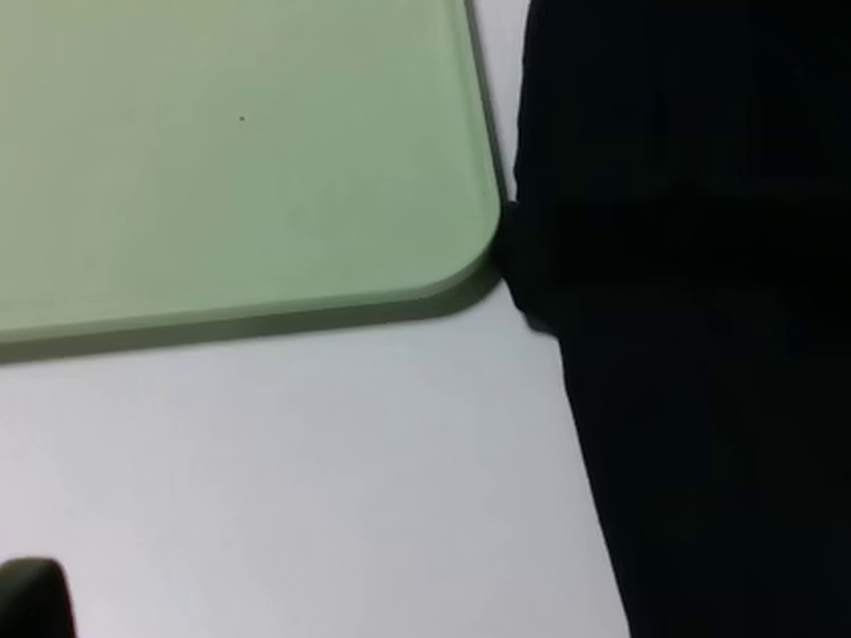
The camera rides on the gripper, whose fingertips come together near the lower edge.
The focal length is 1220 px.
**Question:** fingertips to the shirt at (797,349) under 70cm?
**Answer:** yes

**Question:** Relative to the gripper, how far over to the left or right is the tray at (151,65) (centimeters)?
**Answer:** It comes to 14.0cm to the left.

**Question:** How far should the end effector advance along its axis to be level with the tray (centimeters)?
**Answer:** Around 35.5cm forward.

